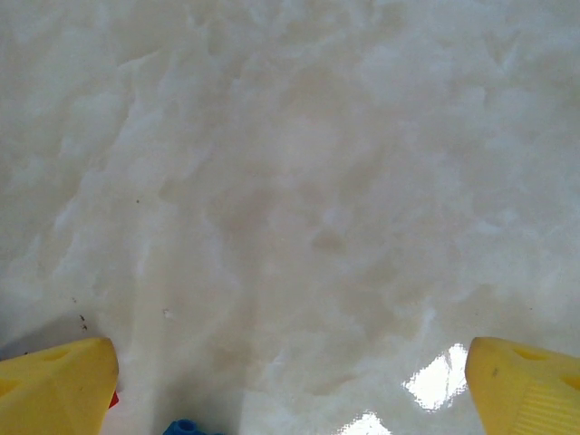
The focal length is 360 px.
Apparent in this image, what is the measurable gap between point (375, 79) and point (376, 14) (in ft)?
0.108

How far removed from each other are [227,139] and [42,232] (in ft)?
0.335

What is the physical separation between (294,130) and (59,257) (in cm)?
13.0

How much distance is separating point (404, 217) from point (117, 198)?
137mm

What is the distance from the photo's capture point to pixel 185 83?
0.572 feet

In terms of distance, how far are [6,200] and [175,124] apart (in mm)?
93

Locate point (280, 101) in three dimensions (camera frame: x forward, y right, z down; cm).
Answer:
(17.1, -0.5, -5.8)

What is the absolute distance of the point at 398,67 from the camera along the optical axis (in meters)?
0.168

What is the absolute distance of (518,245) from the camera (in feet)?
0.520

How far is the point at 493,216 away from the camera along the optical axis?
0.526 feet

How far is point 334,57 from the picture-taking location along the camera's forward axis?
0.171 m

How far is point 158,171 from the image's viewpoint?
0.172 m

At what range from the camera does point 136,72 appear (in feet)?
0.579

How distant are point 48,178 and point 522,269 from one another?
0.228 meters

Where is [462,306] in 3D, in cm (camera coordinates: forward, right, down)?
(15.8, 7.7, 3.8)

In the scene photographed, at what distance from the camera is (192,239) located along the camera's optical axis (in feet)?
0.552

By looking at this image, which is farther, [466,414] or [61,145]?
[61,145]

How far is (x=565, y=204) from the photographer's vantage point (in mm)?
159

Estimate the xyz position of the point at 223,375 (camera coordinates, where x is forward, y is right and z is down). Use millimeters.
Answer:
(162, -30, 71)

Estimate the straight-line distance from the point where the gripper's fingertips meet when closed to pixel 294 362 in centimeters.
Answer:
7.3

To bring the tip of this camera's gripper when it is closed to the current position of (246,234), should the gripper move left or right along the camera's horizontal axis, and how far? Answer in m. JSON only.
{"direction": "left", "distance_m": 0.021}

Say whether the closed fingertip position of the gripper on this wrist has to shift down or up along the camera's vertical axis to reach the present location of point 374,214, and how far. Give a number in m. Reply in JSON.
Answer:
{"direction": "up", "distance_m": 0.039}

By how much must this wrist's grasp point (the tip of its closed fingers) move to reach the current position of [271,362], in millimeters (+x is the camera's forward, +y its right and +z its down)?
(68, -9, 29)
